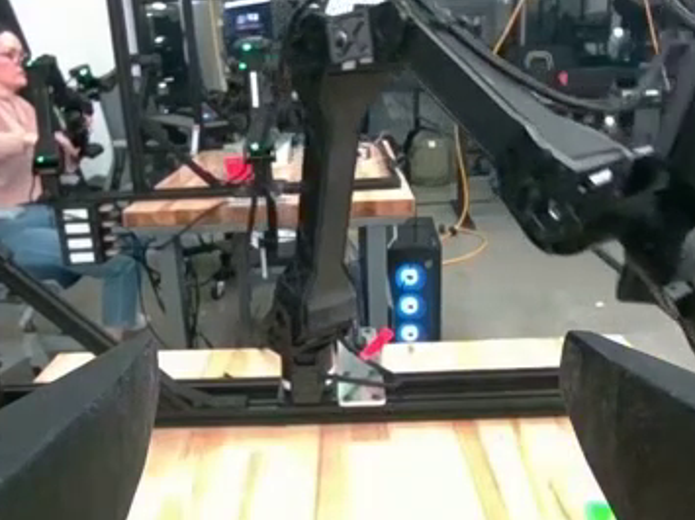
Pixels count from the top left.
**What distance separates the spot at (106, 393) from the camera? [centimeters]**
8.4 cm

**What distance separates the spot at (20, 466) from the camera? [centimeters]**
6.4 cm

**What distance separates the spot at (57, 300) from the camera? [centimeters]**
64.6 cm

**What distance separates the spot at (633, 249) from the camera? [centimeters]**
34.0 cm

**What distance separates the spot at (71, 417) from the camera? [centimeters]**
7.5 cm

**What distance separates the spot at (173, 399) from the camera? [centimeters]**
68.4 cm

